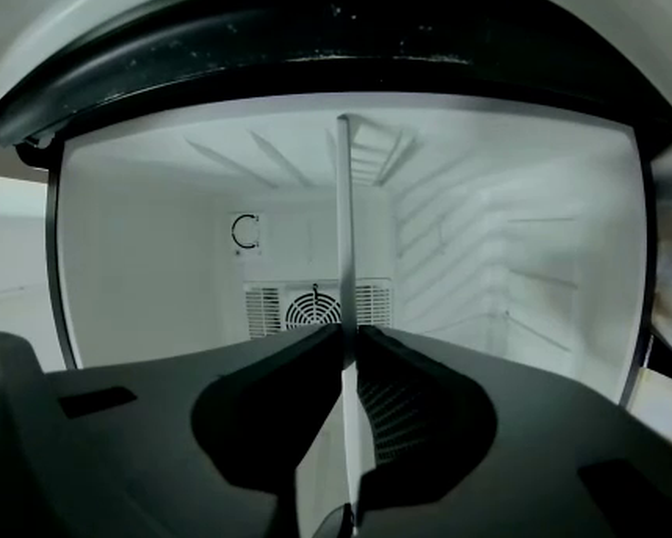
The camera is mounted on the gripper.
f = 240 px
> How far into the scene is the surface at [310, 272], counting from the camera? Tell me briefly.
Measured from the camera, the surface at [310, 272] is 12.6 inches away.
> How far off is the surface at [469, 110] from whoever took this picture? Tell me briefly.
In camera coordinates, the surface at [469, 110] has a depth of 3.4 inches.
> How far is the surface at [451, 272] from where the picture was taken? Tell me briefly.
The distance from the camera to the surface at [451, 272] is 12.2 inches.
